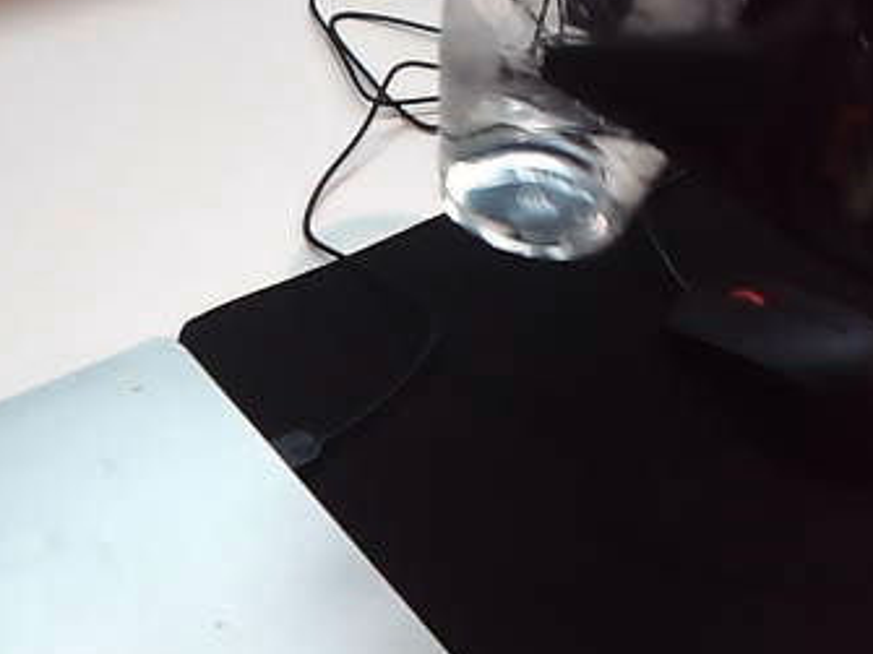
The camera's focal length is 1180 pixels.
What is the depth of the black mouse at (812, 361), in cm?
48.6
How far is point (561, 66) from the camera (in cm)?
32.8
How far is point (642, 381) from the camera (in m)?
0.479
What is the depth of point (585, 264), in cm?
52.5
